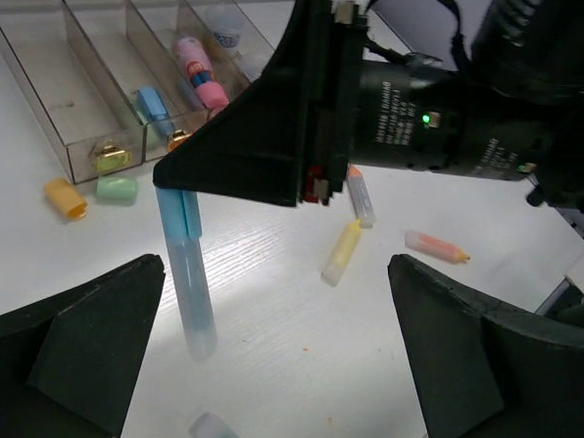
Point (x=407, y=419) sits 15.8 inches from the camera.
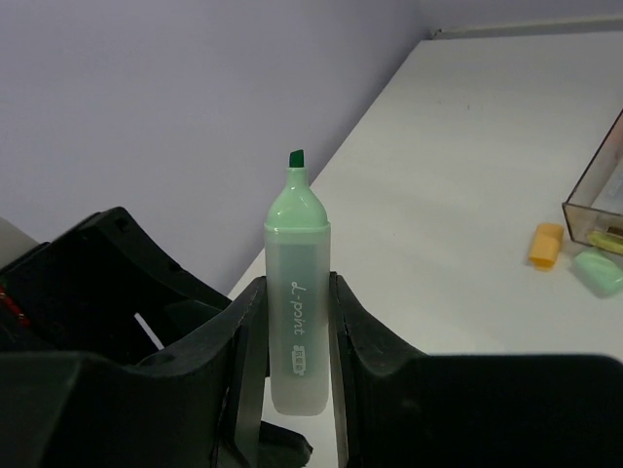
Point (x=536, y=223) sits 15.4 inches from the camera.
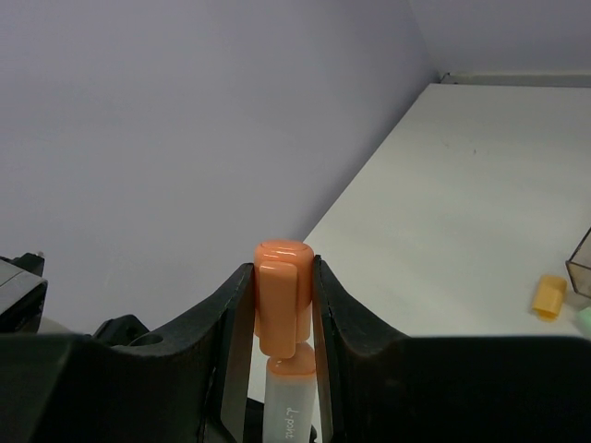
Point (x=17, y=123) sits 16.3 inches from the camera.
